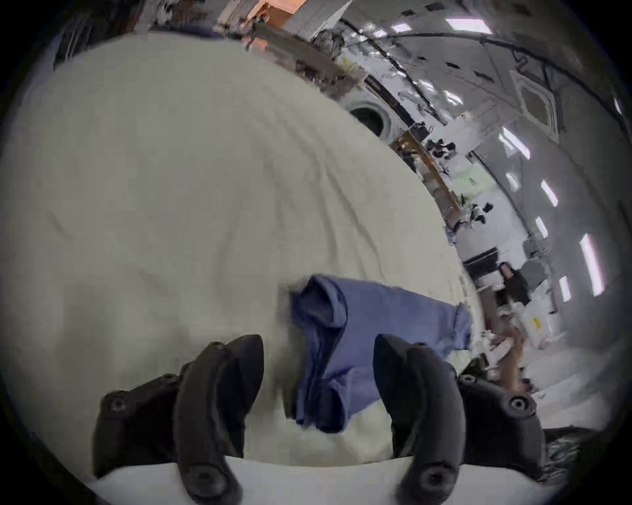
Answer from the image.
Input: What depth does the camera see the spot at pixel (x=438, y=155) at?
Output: 343.3 cm
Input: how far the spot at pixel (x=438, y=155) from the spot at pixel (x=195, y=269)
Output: 502.1 cm
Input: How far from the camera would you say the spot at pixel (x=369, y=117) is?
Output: 122.0 cm
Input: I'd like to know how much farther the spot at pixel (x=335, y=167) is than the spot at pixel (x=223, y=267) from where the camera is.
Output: 16.7 cm
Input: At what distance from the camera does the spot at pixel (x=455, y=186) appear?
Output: 413.8 cm
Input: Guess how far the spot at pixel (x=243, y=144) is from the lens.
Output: 17.4 cm
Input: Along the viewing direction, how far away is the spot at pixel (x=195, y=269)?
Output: 11.0 cm
